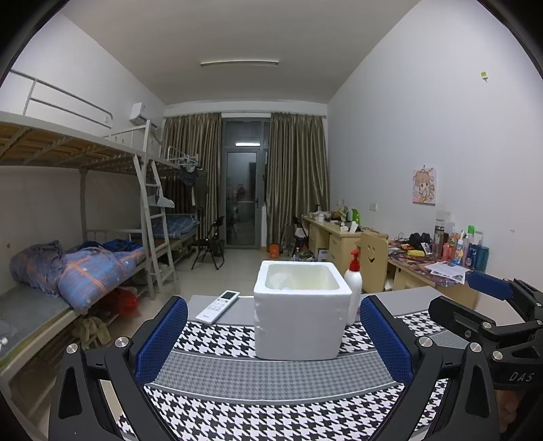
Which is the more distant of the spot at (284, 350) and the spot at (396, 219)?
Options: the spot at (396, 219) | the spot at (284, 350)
the spot at (396, 219)
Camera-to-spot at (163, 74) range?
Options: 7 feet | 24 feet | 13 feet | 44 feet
7 feet
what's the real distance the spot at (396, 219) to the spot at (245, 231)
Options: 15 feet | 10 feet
10 feet
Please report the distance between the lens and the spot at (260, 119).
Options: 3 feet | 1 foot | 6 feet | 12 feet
12 feet
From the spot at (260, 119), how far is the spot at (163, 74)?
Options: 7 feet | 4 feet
7 feet
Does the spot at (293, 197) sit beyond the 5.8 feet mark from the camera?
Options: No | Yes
Yes
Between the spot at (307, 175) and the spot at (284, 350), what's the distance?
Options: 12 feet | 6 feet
12 feet
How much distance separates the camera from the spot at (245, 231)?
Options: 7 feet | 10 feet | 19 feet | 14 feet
14 feet
